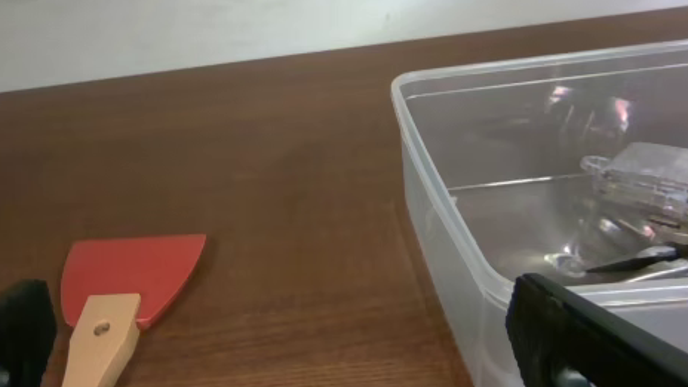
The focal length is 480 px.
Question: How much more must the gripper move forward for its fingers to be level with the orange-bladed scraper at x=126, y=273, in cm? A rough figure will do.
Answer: Something like 17 cm.

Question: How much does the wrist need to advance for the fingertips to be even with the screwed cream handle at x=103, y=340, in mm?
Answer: Close to 118 mm.

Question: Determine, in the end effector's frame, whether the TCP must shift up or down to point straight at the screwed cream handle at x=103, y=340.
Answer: For pointing at the screwed cream handle at x=103, y=340, the required vertical shift in the gripper's own frame is down.

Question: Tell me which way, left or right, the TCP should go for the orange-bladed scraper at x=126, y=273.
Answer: Going by the photo, left.

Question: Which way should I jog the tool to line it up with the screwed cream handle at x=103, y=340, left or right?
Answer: Left, judging by the image.

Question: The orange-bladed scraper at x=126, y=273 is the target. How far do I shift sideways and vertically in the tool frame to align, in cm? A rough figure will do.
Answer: Move 10 cm to the left and 15 cm down.

